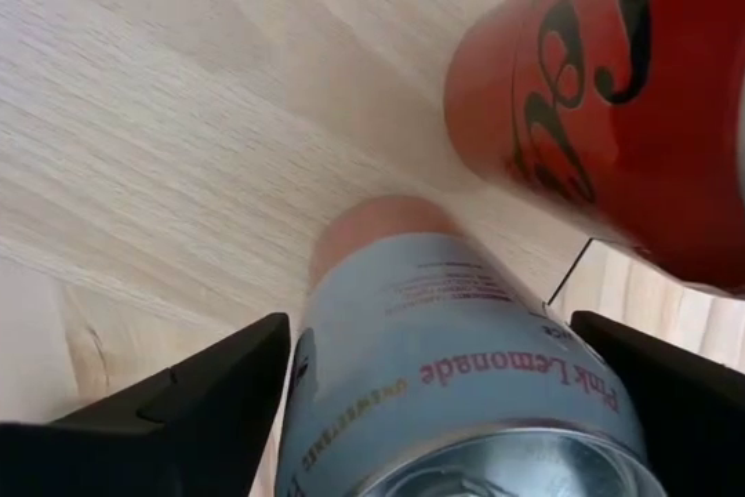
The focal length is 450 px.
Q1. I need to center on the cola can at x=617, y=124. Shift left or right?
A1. Right.

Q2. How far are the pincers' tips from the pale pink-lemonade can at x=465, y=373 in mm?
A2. Approx. 41mm.

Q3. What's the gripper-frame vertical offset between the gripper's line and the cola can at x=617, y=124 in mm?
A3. Up 50mm.

